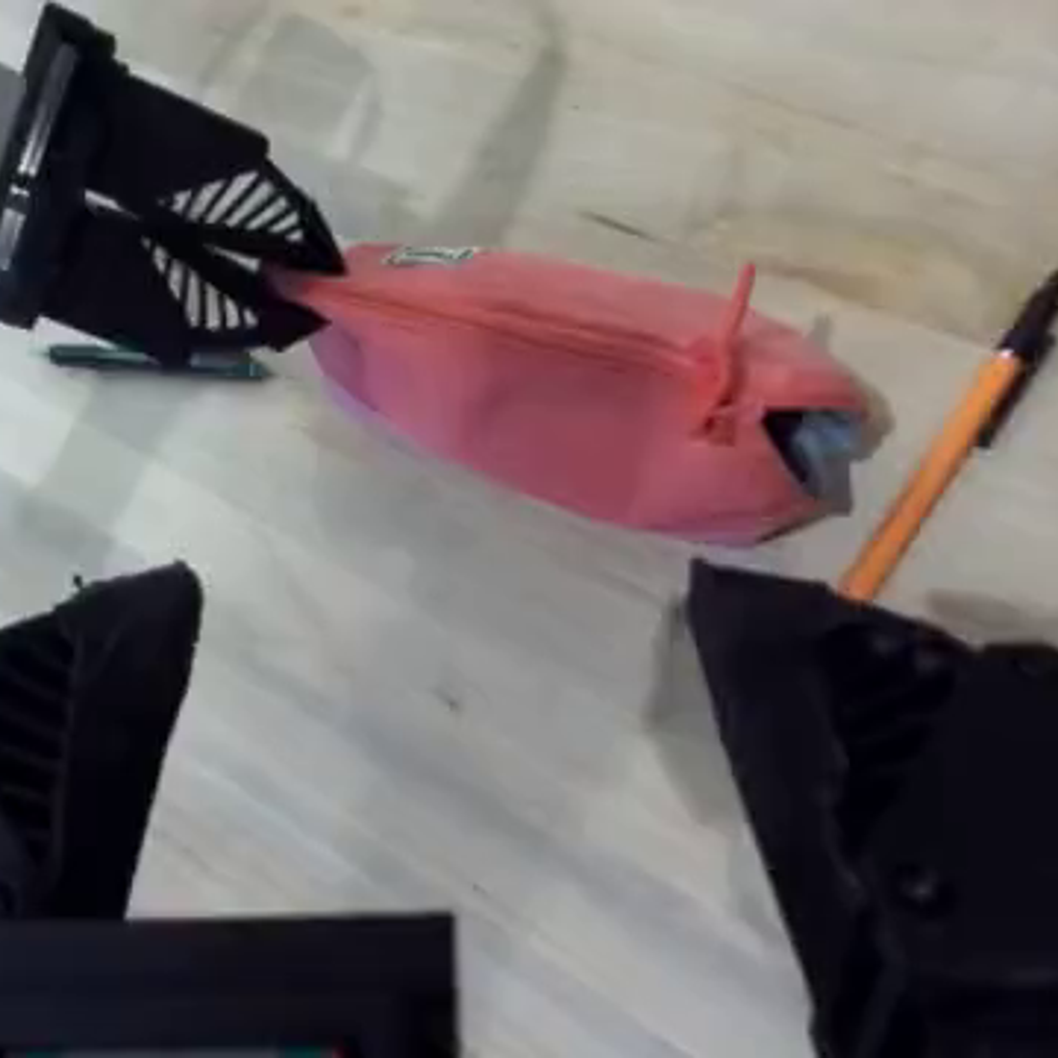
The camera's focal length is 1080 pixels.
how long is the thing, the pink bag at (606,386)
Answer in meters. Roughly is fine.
0.20 m.
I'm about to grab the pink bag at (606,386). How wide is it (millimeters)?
88 mm.
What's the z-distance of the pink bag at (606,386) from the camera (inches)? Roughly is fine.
14 in.
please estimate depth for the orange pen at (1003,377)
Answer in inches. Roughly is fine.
15 in.
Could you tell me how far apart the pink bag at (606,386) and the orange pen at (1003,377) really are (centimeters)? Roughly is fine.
14 cm.
